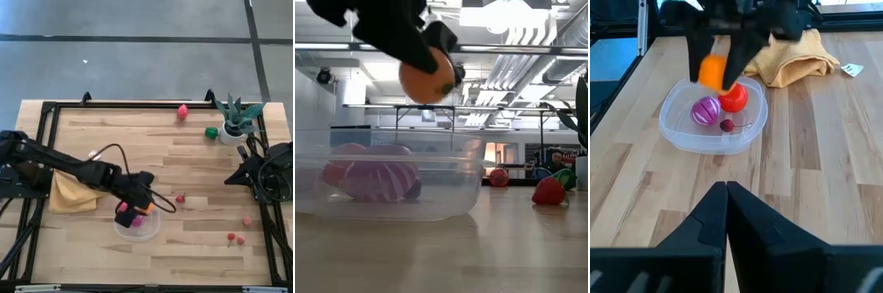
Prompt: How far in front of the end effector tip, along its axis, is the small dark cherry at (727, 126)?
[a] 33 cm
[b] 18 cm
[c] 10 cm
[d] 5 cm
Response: a

